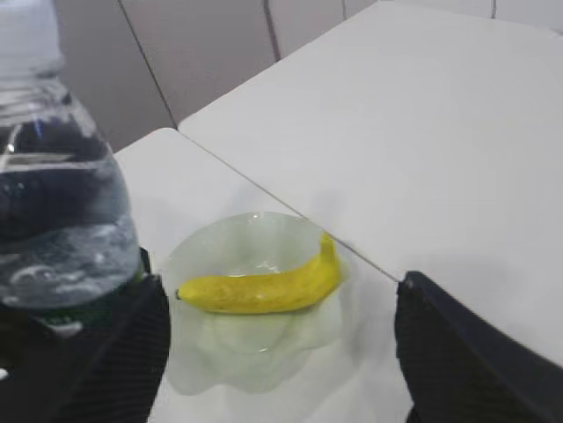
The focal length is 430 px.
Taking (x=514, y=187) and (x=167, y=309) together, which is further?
(x=514, y=187)

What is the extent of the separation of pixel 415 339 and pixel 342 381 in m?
0.348

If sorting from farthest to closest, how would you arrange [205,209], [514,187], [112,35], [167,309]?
[112,35] > [205,209] > [514,187] > [167,309]

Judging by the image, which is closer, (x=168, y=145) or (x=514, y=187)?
(x=514, y=187)

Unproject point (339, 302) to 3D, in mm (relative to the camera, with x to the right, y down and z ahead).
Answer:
(62, 120, 478)

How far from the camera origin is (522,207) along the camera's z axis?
525mm

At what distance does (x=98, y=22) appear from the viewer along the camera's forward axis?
1205 millimetres

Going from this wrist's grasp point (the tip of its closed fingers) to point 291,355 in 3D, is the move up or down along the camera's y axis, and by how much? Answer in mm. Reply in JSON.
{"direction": "down", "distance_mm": 140}

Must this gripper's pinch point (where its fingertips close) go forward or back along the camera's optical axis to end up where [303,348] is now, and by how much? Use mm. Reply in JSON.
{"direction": "forward", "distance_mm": 327}

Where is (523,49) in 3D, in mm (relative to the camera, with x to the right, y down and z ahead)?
(422, -254, 765)

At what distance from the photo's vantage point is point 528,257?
47.4 centimetres

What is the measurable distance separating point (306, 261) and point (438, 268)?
14.8 cm

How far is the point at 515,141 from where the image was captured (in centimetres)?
60.8

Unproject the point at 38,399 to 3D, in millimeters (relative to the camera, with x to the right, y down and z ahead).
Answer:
(-36, 30, 64)

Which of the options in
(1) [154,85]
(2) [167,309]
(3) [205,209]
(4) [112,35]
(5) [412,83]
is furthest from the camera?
(1) [154,85]

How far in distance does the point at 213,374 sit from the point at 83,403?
40.8cm

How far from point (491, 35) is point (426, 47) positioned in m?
0.118

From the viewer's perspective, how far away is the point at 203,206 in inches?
25.45

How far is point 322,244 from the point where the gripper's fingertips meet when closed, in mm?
295

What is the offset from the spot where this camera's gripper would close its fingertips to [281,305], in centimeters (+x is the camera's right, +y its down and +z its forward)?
(-0.1, 9.3, 34.2)

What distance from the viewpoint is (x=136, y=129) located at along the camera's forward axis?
55.62 inches

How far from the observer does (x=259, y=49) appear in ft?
4.998

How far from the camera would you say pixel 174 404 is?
0.435 m

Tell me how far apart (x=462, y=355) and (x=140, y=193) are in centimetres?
67.9

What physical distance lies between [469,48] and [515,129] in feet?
0.842

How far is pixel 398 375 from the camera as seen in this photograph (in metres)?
0.412

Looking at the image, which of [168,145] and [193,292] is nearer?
[193,292]
